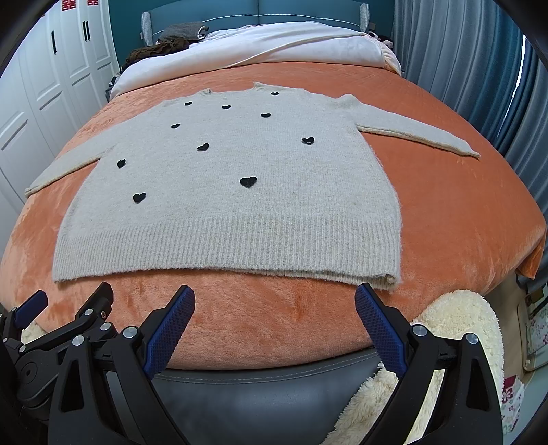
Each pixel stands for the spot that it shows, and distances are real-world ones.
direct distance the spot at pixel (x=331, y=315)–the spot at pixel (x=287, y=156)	22cm.
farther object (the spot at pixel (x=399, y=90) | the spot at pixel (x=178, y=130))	The spot at pixel (x=399, y=90).
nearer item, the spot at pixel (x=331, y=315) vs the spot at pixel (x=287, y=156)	The spot at pixel (x=331, y=315).
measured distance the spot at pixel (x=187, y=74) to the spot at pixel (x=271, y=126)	79cm.
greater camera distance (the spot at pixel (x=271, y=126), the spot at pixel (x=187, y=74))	The spot at pixel (x=187, y=74).
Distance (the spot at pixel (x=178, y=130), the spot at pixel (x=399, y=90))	89cm.
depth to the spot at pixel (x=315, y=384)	14cm.
